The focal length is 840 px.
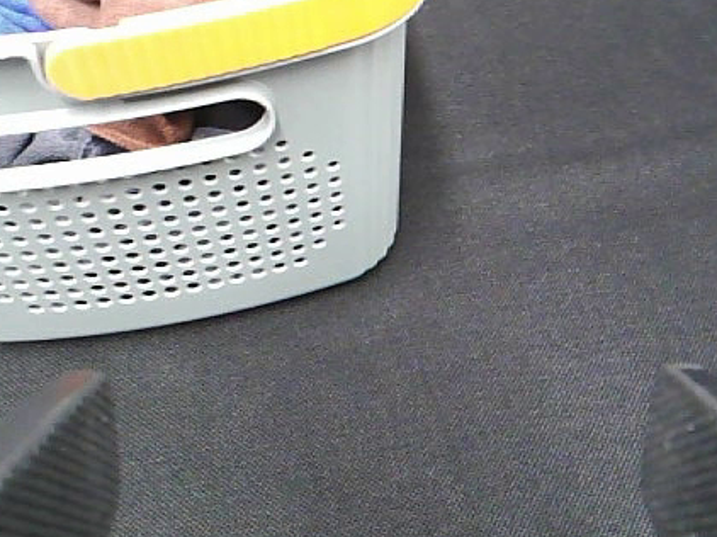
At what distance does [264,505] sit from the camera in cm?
35.9

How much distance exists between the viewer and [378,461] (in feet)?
1.208

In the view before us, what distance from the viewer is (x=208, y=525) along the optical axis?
0.356 metres

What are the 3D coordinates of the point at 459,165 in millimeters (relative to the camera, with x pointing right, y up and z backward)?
(57, 58, -469)

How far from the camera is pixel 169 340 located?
16.13 inches

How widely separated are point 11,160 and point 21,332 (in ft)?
0.267

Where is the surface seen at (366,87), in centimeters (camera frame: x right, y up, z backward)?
(0.3, 7.0, -31.9)

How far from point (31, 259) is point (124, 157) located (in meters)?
0.075

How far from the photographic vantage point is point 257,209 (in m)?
0.353

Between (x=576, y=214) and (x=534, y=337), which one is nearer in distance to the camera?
(x=534, y=337)

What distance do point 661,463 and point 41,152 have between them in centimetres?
35.3

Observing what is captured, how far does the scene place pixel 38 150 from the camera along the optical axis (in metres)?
0.403

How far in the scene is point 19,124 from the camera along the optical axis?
11.41 inches

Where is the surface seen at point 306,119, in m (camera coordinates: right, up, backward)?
(-0.020, 0.057, -0.318)

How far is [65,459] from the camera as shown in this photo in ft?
0.341

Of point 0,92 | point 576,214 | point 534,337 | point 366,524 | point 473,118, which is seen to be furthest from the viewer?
point 473,118

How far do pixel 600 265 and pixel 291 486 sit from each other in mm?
187

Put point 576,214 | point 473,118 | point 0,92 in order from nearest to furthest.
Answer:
point 0,92
point 576,214
point 473,118

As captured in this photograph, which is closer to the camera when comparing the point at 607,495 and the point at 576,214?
the point at 607,495

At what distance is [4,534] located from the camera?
0.090m

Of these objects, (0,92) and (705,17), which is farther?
(705,17)

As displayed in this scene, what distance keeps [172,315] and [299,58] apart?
0.546 feet

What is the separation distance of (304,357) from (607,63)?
27.2 centimetres
